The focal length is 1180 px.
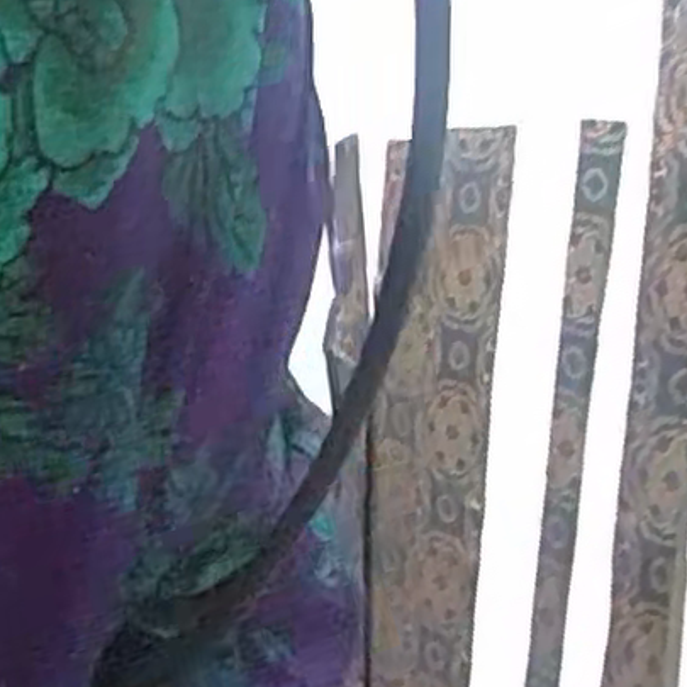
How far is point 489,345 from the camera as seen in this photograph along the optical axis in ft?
2.326

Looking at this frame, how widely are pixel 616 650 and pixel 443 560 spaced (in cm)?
13.9

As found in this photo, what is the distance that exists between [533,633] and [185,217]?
1.646 feet

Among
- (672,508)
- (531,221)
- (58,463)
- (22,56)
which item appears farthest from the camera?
(531,221)

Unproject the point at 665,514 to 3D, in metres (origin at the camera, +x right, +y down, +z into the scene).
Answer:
(0.163, 0.087, 0.607)

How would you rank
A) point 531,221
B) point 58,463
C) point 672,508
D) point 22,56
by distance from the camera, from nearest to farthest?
point 22,56 < point 58,463 < point 672,508 < point 531,221

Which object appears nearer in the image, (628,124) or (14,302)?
(14,302)

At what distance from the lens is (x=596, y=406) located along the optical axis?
0.643m

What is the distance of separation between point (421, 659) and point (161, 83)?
59.8cm

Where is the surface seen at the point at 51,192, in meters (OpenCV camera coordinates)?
(-0.053, -0.027, 0.213)

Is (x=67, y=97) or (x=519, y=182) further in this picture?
(x=519, y=182)

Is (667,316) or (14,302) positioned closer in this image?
(14,302)

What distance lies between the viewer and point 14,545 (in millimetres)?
227

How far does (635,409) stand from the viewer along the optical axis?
24.49 inches

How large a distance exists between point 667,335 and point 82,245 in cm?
44.0

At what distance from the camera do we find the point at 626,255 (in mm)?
625

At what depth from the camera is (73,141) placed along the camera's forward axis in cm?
21.2

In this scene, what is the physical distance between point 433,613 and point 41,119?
1.943 feet

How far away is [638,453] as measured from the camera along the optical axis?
0.621 metres

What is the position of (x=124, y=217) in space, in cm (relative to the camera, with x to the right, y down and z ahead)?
(-4.2, -2.4, 22.4)

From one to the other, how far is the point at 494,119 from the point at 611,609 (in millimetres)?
289

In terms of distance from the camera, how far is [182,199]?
9.20 inches

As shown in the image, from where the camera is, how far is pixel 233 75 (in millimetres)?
235
